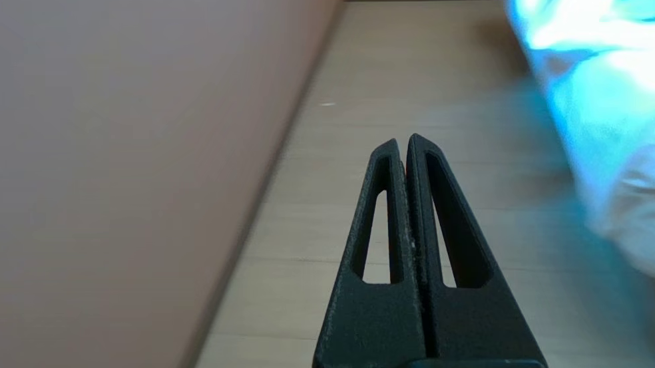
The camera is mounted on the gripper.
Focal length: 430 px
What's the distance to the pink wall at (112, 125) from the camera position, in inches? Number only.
22.2
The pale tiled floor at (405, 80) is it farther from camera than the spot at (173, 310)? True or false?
true
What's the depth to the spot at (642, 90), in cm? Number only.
51.5
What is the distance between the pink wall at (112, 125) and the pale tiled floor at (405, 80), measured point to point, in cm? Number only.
118.3
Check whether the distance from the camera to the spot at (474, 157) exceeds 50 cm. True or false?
true
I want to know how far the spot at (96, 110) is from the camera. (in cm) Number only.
53.4
